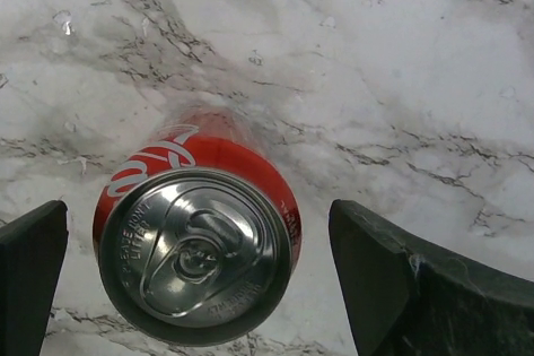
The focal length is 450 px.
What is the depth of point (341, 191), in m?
0.24
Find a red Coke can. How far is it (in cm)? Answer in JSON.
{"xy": [198, 229], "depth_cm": 12.0}
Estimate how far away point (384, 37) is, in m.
0.22
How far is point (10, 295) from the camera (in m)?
0.11
